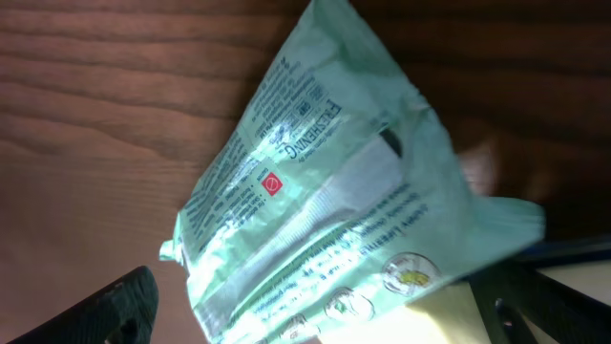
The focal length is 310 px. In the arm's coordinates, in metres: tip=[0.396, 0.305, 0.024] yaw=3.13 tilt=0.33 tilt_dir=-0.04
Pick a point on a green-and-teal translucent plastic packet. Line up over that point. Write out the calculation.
Green-and-teal translucent plastic packet: pixel (334, 221)
Where the gripper would land: (302, 284)
Error right in the image ≈ 0.010 m
Error up in the image ≈ 0.027 m
Image right, in the arm's axes = (cos(yaw), sin(yaw)) = (cos(3.13), sin(3.13)) = (-1.000, 0.012)
Image up, in the arm's axes = (-sin(yaw), cos(yaw)) = (-0.012, -1.000)
Move = error right × image right + error up × image up = 0.010 × (-1.000, 0.012) + 0.027 × (-0.012, -1.000) = (-0.010, -0.027) m
Goal = tip + move = (0.396, 0.305) + (-0.010, -0.027) = (0.386, 0.278) m
Distance to move = √((-0.010)² + (-0.027)²) = 0.029 m
Lined up before the move (within 0.02 m)? 0.029 ≥ 0.02, so no
